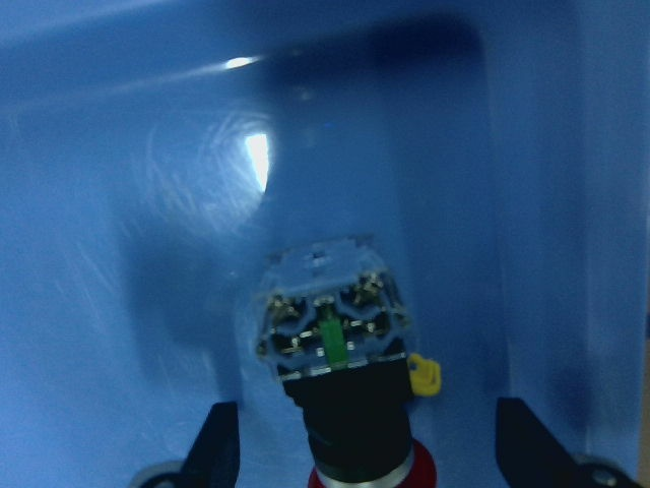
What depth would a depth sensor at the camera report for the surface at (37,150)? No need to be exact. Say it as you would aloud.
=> twelve centimetres
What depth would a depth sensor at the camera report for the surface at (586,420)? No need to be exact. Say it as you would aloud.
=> sixteen centimetres
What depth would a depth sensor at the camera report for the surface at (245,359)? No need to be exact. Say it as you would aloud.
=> fifteen centimetres
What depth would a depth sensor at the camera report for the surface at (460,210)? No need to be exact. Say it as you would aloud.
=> thirteen centimetres
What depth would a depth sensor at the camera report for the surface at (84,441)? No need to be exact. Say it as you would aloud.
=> sixteen centimetres
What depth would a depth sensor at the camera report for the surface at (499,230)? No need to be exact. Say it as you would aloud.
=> thirteen centimetres
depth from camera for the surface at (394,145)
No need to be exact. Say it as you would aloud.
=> twelve centimetres
